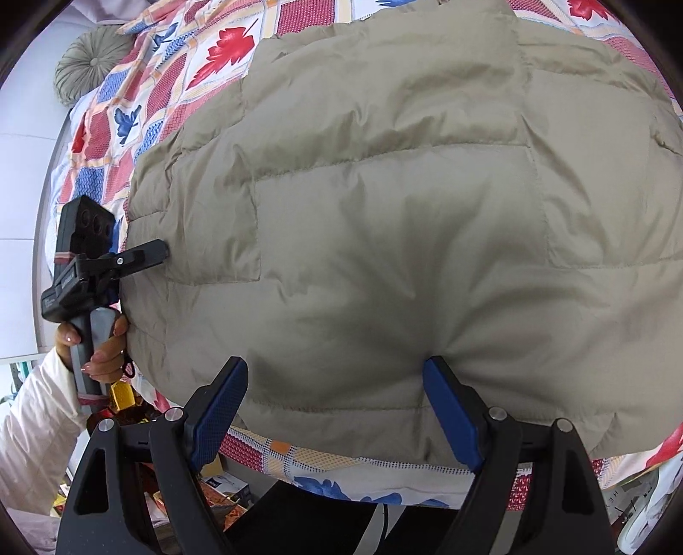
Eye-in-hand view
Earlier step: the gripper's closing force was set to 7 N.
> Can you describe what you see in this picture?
A puffy olive-beige quilted item lies spread over a colourful patterned cloth with leaf designs, with black gripper fingers at the bottom and a person's hand holding another black gripper device on the left.
> distance from camera to the beige quilted puffer jacket at (x=384, y=214)? (Unit: metres) Number only.
0.101
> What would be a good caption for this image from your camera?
Two grippers at work on a puffy quilted item laid over a colourful leaf-print cloth.
> Can you tell if the surface at (x=158, y=330) is closer to the camera than the surface at (x=310, y=226)?
no
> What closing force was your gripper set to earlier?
It was set to 7 N.
> For this image, determine the depth of the surface at (x=301, y=225). (Unit: metres) Number only.
0.118
> What is the direct line distance between the beige quilted puffer jacket at (x=384, y=214) and the surface at (x=496, y=118)? (Unit: metres) Number only.
0.072
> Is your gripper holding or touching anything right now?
Your gripper's two blue-padded fingers are pressed against a puffy, olive-beige quilted item.
